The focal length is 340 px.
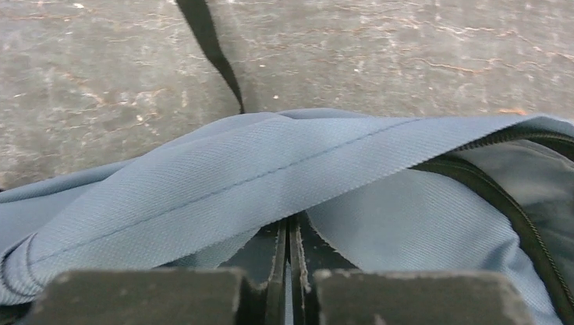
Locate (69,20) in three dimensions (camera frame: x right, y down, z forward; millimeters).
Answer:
(-159, -104, 249)

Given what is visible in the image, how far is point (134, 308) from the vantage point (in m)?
0.03

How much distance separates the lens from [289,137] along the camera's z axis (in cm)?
11.1

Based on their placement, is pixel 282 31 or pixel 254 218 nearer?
pixel 254 218

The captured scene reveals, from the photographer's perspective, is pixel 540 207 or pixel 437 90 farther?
pixel 437 90

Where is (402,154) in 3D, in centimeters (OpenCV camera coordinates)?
(3.6, -0.2, 10.4)

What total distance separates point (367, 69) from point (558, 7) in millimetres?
171

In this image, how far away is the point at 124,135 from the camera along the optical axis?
0.24m

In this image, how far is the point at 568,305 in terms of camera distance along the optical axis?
191 millimetres

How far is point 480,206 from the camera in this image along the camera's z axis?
197 millimetres

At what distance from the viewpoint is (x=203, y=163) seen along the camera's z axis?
0.11 metres

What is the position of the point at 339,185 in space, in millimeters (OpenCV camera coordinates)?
(16, 7, 103)

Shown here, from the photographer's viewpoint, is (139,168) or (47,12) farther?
(47,12)

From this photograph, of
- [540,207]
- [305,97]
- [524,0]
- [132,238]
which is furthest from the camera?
[524,0]

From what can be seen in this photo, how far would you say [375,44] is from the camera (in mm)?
257

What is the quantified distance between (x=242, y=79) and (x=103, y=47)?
103 millimetres

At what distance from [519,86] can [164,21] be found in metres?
0.27

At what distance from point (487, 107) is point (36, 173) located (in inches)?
12.82

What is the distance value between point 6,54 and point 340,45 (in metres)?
0.24

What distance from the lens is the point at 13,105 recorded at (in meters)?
0.24

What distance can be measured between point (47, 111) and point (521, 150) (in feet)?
0.97

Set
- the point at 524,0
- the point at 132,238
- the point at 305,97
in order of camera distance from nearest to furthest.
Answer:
the point at 132,238
the point at 305,97
the point at 524,0

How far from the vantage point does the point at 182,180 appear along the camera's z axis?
10.8 centimetres
